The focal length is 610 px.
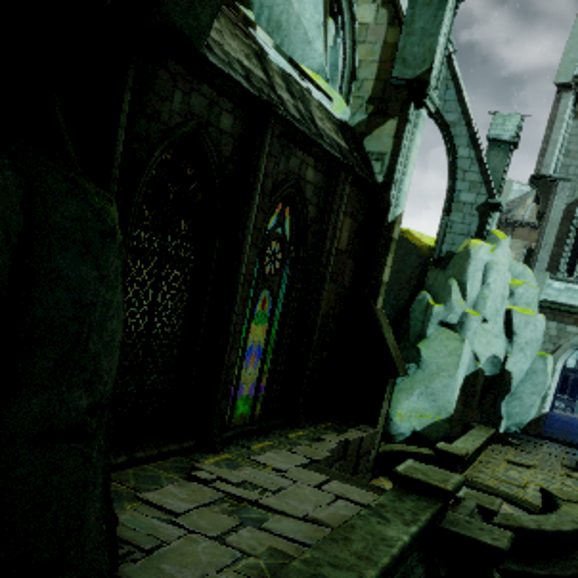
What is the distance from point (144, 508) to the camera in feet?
24.6

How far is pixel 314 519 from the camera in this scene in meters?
8.03

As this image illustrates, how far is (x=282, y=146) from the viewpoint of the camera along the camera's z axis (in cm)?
1138

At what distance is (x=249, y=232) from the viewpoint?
1042cm

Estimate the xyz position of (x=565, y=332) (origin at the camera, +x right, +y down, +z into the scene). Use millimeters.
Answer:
(12896, 2118, 28324)

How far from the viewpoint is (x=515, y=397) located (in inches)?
1028

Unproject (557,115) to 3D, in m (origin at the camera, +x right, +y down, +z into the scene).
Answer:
(12.38, -7.64, 29.90)

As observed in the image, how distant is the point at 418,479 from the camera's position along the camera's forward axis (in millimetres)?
8140

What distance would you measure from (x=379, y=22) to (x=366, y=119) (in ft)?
7.20

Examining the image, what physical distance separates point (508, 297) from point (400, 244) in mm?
5518

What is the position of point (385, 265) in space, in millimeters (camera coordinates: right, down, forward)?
(2403, -486, 15495)

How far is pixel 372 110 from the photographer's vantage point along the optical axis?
15892 mm

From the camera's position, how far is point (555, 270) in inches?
1162

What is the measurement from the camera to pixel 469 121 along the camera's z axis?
2653 centimetres

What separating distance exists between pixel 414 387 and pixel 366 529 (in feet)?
58.4
